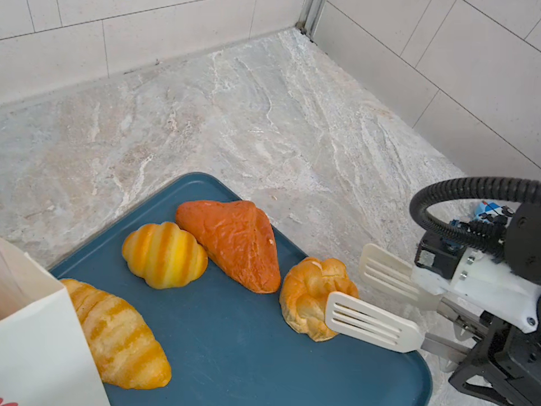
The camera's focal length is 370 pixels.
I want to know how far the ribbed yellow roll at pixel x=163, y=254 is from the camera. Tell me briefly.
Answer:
Looks like 385 mm.
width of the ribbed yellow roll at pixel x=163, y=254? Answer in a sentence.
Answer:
My estimate is 67 mm.
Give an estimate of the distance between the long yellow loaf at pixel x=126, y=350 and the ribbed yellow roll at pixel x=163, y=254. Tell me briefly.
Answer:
Roughly 95 mm.
